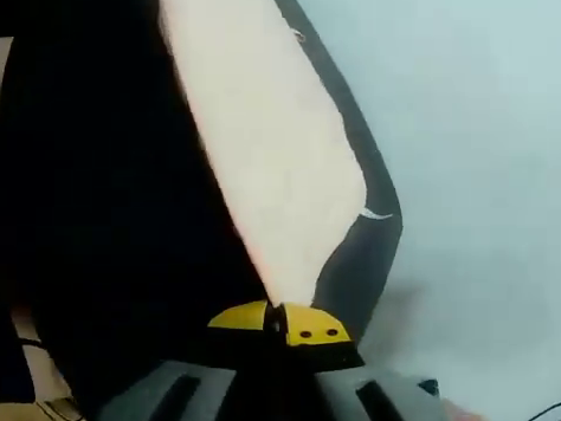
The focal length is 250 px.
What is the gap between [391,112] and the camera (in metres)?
0.570

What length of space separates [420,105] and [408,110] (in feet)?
0.116

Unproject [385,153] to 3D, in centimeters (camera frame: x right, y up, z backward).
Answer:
(27.8, 14.8, -61.0)

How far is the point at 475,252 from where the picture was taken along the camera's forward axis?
51.7cm

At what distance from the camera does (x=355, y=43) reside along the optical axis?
1.832 ft

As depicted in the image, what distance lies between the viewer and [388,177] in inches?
23.61

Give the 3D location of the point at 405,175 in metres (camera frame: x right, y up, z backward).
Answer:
(0.327, 0.086, -0.592)

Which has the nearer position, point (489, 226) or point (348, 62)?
point (489, 226)

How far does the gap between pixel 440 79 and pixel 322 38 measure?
36.4 centimetres

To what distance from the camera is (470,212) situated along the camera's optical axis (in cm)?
50.8

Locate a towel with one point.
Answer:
(259, 141)

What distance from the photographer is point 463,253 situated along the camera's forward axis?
0.539 m

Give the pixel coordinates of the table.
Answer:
(495, 130)

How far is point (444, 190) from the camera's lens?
0.540 meters

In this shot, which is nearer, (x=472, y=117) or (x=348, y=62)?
(x=472, y=117)

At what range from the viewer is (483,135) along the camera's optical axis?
44.1 centimetres

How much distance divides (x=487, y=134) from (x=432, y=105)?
0.163 meters

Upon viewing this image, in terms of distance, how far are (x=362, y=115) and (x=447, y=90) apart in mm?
248
